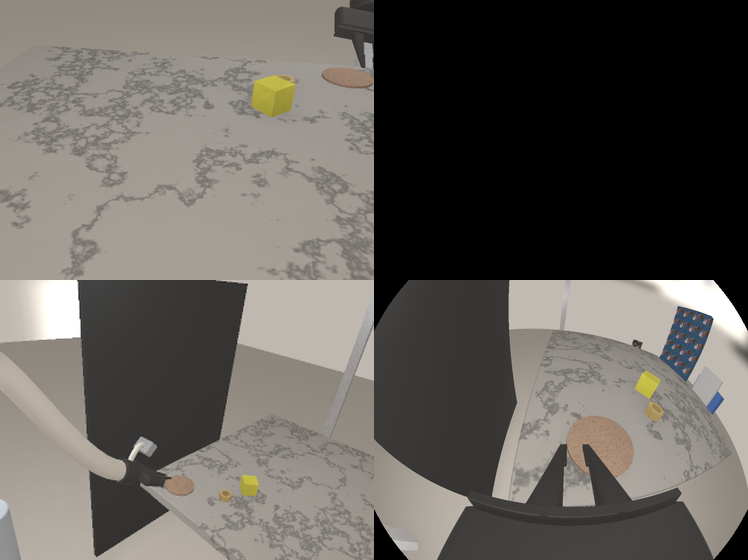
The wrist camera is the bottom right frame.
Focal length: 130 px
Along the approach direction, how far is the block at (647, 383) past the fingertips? ~5.1in
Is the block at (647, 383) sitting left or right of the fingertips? right
